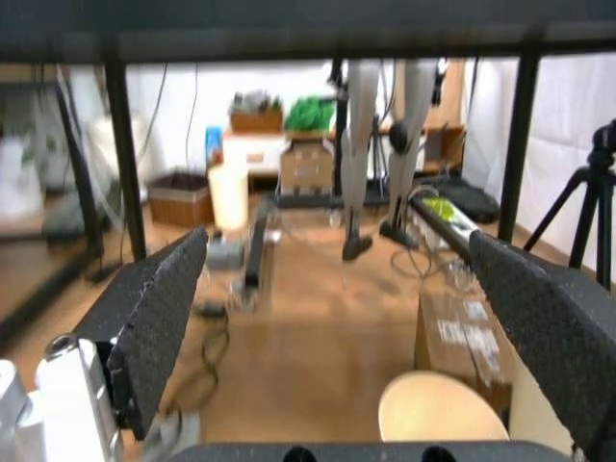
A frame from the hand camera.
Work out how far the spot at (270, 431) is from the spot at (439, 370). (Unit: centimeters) ~47.5 cm.
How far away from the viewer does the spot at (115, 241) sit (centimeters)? ~187.1 cm.
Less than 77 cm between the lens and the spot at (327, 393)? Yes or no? No.
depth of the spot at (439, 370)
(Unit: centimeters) ~75.2 cm.
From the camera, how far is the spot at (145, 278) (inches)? ~2.8 in.
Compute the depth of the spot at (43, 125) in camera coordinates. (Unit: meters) ~2.323 m.
